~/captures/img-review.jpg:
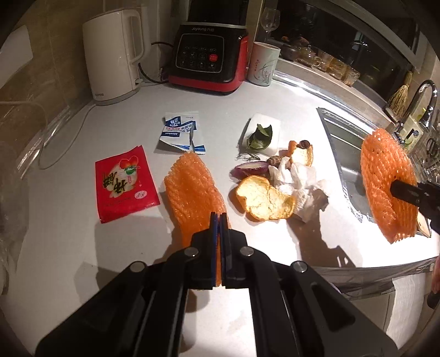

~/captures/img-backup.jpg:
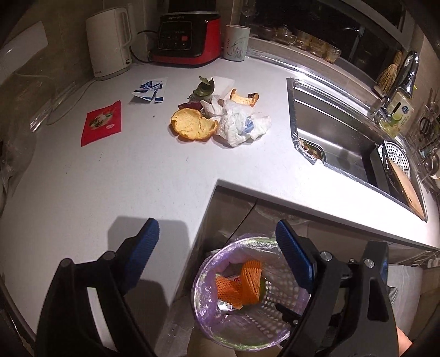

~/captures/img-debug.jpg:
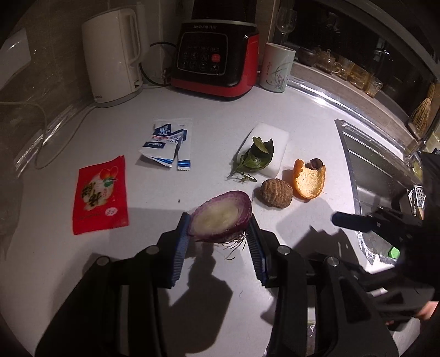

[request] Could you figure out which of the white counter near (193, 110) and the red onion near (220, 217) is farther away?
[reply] white counter
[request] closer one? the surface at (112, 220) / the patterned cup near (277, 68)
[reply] surface at (112, 220)
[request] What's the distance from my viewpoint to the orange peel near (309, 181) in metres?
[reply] 0.216
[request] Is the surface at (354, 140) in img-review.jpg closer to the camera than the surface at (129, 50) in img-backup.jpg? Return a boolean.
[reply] False
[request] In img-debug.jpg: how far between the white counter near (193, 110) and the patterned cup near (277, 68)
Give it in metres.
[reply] 0.257
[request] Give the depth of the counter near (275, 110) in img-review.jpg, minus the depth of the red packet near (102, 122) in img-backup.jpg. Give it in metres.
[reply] 0.113
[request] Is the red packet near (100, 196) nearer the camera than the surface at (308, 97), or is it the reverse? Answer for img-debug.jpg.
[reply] red packet near (100, 196)
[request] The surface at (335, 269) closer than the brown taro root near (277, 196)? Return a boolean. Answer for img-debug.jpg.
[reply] True
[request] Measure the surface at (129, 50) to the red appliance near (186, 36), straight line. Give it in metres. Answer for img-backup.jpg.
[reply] 0.213
